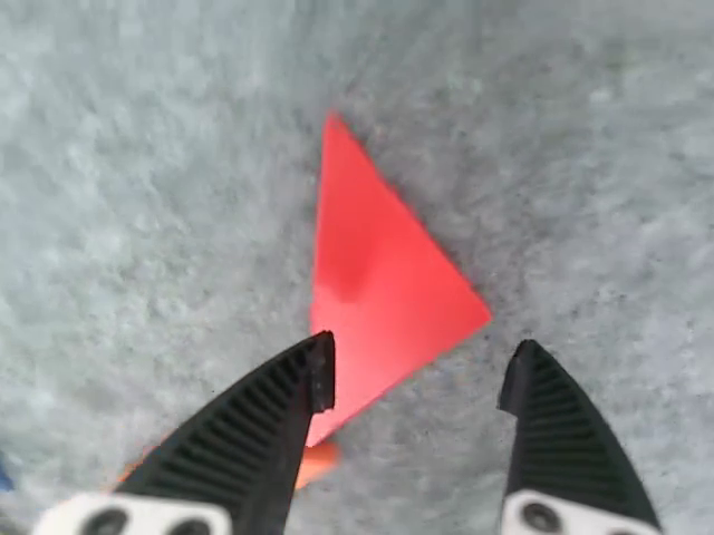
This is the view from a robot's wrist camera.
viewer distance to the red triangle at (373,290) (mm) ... 144
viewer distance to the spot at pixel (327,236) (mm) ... 139
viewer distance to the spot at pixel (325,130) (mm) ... 130
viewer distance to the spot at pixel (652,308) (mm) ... 145
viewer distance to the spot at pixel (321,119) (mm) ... 129
